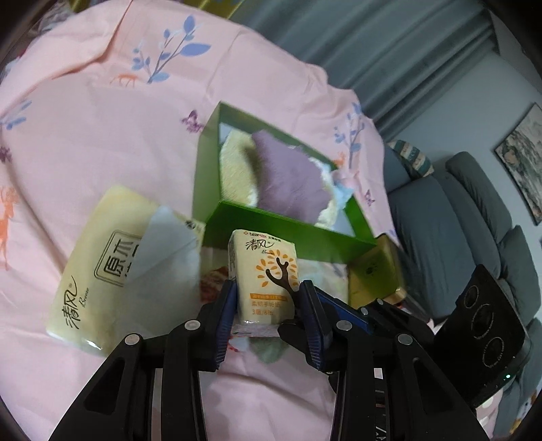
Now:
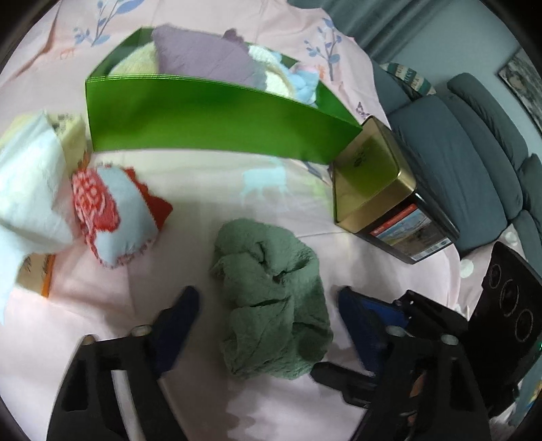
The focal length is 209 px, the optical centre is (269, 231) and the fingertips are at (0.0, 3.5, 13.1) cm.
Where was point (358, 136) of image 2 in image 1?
[373, 249]
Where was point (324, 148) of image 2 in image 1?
[346, 253]
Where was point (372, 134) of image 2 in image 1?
[383, 249]
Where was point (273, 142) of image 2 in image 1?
[316, 251]
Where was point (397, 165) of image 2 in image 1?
[397, 282]
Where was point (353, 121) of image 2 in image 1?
[371, 237]
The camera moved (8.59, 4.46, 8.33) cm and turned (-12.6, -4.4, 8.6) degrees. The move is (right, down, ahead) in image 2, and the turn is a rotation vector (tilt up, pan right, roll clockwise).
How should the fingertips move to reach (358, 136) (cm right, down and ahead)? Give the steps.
Match in image 1: (373, 249)
Lens distortion: too large to triangulate
Depth by eye ≈ 21.3 cm
Right of the camera ≈ 10.6 cm
Down from the camera ≈ -11.3 cm
From the fingertips = (right, down, depth) - fingertips = (10.6, -11.3, 21.3) - (0.0, 3.5, 13.1) = (10.6, -14.8, 8.2) cm
Between the fingers? no
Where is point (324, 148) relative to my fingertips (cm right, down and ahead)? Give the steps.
Match in image 1: (346, 253)
Lens distortion: too large to triangulate
Depth by eye ≈ 21.8 cm
Right of the camera ≈ 6.3 cm
Down from the camera ≈ -9.5 cm
From the fingertips = (right, down, depth) - fingertips = (6.3, -9.5, 21.8) - (0.0, 3.5, 13.1) = (6.3, -13.0, 8.7) cm
Between the fingers? no
